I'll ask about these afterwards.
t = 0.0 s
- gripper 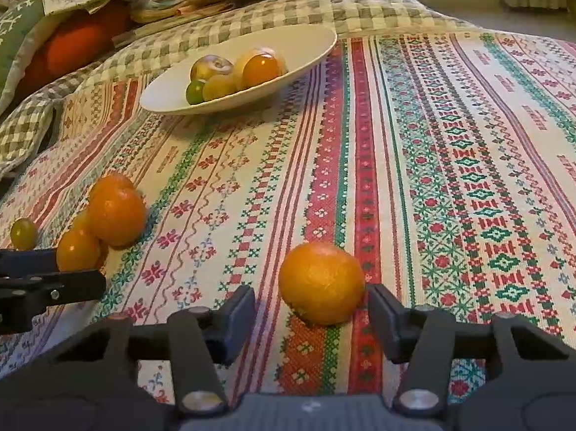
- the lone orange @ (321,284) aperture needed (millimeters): 34
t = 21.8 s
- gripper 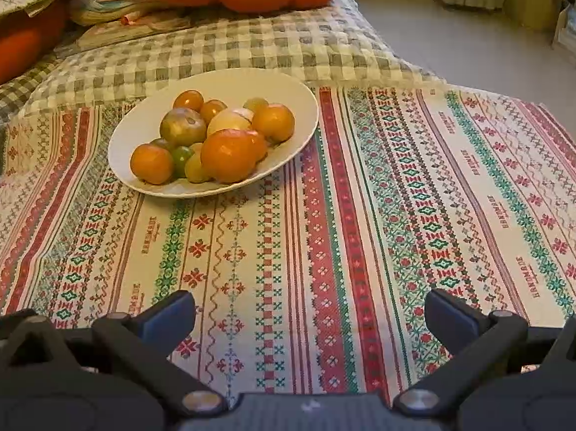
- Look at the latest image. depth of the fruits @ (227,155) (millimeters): 244
